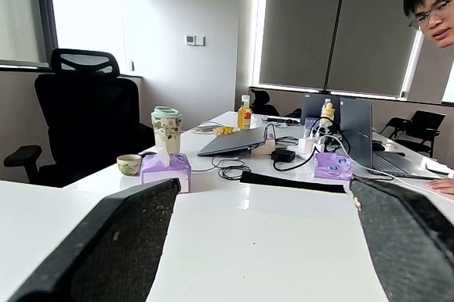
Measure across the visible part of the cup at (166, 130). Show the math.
Real size ≈ 7.7 cm
Edge pixels: (154, 130), (180, 130)
Size in pixels = 180 - 154 = 26 px
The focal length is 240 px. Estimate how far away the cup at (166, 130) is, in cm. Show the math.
Distance = focal length · real size / size in pixels = 240 · 7.7 / 26 = 71.1 cm
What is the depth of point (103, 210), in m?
0.064
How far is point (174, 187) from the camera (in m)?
0.095
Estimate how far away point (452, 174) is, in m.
0.881
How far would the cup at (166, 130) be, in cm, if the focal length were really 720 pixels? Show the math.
Distance = focal length · real size / size in pixels = 720 · 7.7 / 26 = 213.2 cm
